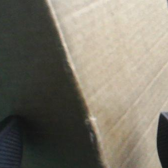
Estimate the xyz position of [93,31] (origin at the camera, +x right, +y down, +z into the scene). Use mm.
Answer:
(4, -23, 104)

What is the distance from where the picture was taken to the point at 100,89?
0.348 feet

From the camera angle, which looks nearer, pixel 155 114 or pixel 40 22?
pixel 40 22

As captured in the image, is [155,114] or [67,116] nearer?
[67,116]

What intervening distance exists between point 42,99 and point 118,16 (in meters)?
0.056

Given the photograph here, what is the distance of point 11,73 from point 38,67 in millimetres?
18

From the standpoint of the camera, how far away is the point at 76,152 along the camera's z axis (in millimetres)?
111

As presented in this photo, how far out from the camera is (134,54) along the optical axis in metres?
0.134

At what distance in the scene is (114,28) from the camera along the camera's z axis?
118 millimetres

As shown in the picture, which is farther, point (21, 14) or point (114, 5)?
point (114, 5)

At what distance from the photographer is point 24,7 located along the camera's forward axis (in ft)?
0.287

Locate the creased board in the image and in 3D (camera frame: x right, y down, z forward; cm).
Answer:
(119, 59), at (1.8, -1.2, 12.1)

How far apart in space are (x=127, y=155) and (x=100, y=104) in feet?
0.114

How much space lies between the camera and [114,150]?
0.114 meters

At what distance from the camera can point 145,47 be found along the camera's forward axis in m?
0.146

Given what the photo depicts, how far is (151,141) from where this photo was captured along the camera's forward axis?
0.478 feet

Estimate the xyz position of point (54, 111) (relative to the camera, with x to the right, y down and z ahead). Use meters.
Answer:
(-0.012, 0.012, 0.106)
